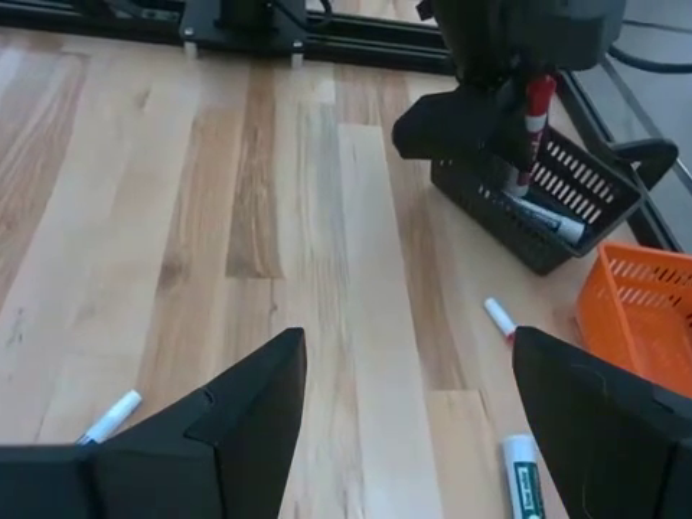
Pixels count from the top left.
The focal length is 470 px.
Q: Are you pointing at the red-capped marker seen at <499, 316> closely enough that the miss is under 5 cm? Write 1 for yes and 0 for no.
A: 0
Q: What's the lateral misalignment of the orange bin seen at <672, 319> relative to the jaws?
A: 23.4 cm to the right
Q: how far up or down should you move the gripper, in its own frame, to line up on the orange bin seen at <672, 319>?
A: 11.7 cm down
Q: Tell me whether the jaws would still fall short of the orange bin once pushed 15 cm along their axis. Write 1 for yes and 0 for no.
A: 1
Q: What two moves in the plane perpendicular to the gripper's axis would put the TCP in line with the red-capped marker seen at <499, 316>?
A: 8.6 cm to the right, 10.1 cm down
